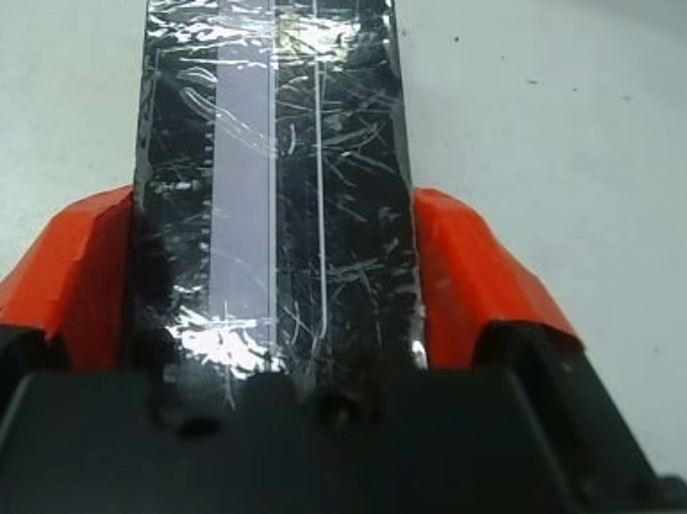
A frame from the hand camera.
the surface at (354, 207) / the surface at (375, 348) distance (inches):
1.1
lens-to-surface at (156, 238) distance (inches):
4.3
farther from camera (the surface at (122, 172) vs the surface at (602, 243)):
surface at (602, 243)
